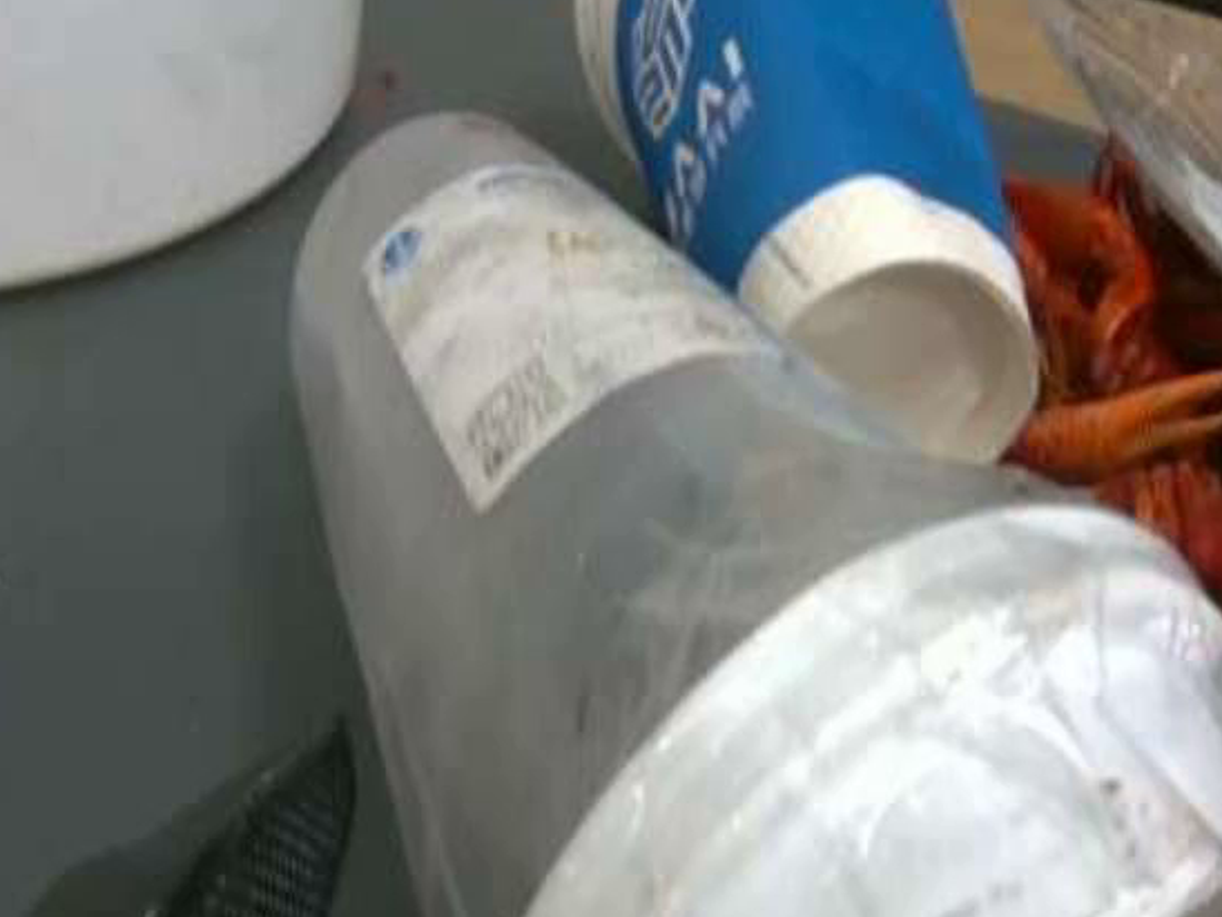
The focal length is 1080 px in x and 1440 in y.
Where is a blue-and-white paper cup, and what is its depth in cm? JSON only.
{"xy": [761, 7], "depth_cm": 20.3}
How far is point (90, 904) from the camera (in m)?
0.088
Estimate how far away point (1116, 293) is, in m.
0.249
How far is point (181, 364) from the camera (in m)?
0.226
